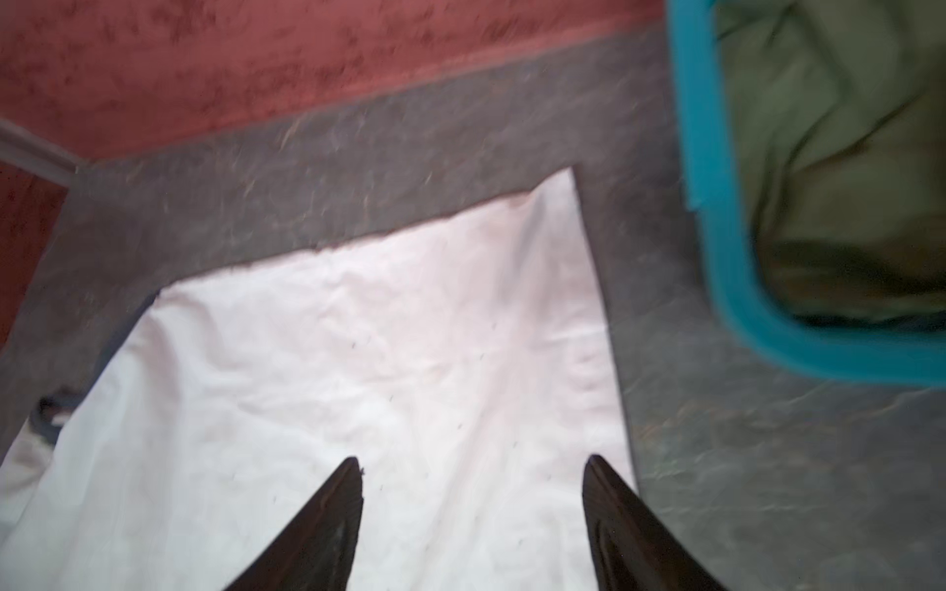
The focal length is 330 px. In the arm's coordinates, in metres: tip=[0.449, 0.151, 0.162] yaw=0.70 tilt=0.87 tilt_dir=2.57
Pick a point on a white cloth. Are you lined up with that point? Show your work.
White cloth: at (415, 349)
Going straight down, the gripper lands at: (534, 442)
Gap right in the image ≈ -0.090 m
Gap up in the image ≈ 0.063 m
Image right, in the arm's axes = (cos(yaw), sin(yaw)) = (cos(0.70), sin(0.70)) = (0.765, 0.644)
Image up, in the arm's axes = (-sin(yaw), cos(yaw)) = (-0.644, 0.765)
Move = gap right * image right + gap up * image up = -0.090 * (0.765, 0.644) + 0.063 * (-0.644, 0.765) = (-0.109, -0.010) m
Target = tip + move = (0.449, 0.151) + (-0.109, -0.010) = (0.340, 0.141) m
Length of the move = sqrt((-0.109)^2 + (-0.010)^2) = 0.109 m
Lined up (within 0.02 m)? 0.109 >= 0.02, so no
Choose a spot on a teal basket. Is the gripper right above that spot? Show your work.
Teal basket: at (849, 353)
Going straight down, the gripper lands at: (534, 442)
Gap right in the image ≈ 0.119 m
Gap up in the image ≈ 0.032 m
Image right, in the arm's axes = (cos(yaw), sin(yaw)) = (cos(0.70), sin(0.70)) = (0.765, 0.644)
Image up, in the arm's axes = (-sin(yaw), cos(yaw)) = (-0.644, 0.765)
Move = gap right * image right + gap up * image up = 0.119 * (0.765, 0.644) + 0.032 * (-0.644, 0.765) = (0.070, 0.101) m
Target = tip + move = (0.449, 0.151) + (0.070, 0.101) = (0.519, 0.252) m
Length of the move = sqrt(0.070^2 + 0.101^2) = 0.123 m
Lined up (within 0.02 m)? 0.123 >= 0.02, so no
